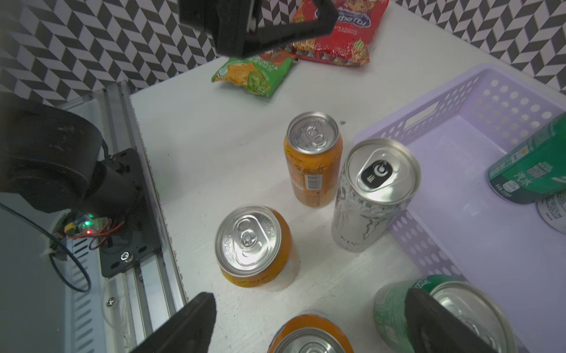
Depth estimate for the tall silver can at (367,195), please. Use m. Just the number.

0.137

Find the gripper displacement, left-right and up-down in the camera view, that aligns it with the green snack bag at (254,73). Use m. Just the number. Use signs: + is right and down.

-0.085, -0.097

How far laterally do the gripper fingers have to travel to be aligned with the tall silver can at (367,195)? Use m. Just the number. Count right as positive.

0.047

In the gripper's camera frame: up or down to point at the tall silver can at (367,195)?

up

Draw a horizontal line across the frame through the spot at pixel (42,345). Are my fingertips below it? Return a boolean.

False

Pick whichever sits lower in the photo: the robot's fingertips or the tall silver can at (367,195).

The robot's fingertips

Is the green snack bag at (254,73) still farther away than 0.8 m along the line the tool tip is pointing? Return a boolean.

False

